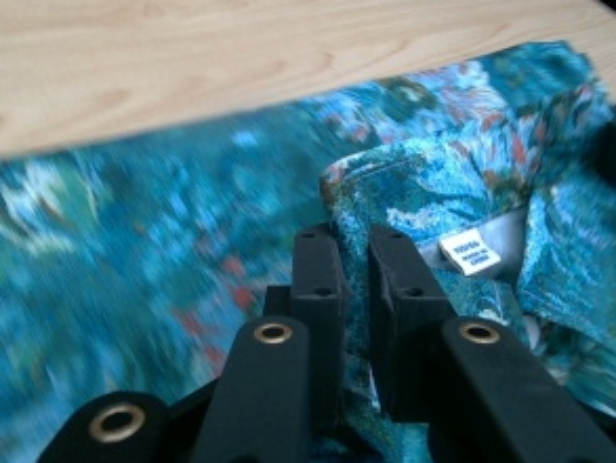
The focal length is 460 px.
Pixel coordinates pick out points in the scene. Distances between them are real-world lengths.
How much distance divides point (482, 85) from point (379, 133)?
0.08 m

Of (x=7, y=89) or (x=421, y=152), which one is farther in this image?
(x=7, y=89)

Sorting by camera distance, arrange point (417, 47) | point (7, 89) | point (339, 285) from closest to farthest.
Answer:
point (339, 285) → point (7, 89) → point (417, 47)

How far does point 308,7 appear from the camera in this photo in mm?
290

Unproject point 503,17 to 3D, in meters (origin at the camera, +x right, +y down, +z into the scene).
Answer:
(0.155, -0.169, 0.364)

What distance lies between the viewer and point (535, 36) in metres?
0.36

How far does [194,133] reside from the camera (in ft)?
0.58

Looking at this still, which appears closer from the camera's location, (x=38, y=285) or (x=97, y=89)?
(x=38, y=285)

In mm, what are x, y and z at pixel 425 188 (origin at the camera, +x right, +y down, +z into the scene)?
(35, -13, 137)

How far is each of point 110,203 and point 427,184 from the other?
0.10 m

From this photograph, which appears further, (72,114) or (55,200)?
(72,114)

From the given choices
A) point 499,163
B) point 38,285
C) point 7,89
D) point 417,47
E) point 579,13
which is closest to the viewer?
point 38,285

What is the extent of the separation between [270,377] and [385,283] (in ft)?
0.11

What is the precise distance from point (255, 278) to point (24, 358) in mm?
71

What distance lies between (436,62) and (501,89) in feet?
0.17

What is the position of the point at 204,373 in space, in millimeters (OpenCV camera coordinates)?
(-30, 42, 134)

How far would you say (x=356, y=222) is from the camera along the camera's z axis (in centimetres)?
11.3

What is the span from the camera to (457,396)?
2.50 inches

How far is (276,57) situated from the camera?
9.74 inches

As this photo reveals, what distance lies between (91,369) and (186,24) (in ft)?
0.63

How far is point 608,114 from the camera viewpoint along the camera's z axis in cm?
15.3

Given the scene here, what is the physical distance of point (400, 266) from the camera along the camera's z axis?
0.289ft

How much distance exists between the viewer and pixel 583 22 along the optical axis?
40.6 cm
